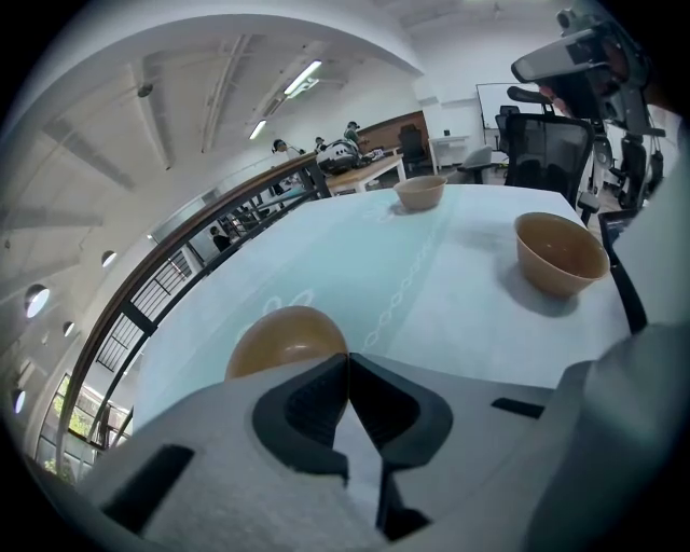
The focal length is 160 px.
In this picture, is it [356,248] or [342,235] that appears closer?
[356,248]

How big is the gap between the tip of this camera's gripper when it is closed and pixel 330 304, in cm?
10.7

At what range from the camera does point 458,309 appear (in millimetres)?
142

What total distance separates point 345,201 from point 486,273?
514mm

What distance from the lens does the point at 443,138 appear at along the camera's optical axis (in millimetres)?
2392

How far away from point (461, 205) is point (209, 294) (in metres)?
0.694

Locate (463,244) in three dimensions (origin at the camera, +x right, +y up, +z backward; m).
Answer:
(0.172, 0.042, -0.203)

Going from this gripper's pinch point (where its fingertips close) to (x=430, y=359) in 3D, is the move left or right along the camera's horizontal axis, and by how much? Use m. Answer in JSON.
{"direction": "right", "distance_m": 0.066}

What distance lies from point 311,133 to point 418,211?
230.96 inches

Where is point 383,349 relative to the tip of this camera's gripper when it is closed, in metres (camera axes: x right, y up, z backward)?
(0.029, -0.020, -0.034)

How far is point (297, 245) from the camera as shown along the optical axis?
410 mm

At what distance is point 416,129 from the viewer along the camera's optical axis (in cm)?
266.8

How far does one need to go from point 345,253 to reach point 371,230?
0.268 feet

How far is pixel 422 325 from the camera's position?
0.147 meters

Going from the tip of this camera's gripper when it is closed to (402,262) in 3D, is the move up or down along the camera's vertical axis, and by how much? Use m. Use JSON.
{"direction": "up", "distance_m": 0.068}

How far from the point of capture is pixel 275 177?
0.773 meters

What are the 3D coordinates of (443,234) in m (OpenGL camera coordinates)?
(0.160, 0.062, -0.235)

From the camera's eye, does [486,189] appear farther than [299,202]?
No

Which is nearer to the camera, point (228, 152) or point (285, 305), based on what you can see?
point (285, 305)

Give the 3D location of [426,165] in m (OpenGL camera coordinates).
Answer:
(2.068, 2.721, -3.406)

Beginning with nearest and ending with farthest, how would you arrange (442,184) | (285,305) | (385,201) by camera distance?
1. (285,305)
2. (442,184)
3. (385,201)

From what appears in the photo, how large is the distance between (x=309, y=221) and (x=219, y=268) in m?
0.415

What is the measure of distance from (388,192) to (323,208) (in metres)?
0.245

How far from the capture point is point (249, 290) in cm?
32.6

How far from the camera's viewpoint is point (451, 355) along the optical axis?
4.56 inches

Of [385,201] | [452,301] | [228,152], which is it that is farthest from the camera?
[228,152]

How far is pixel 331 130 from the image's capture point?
3.860m
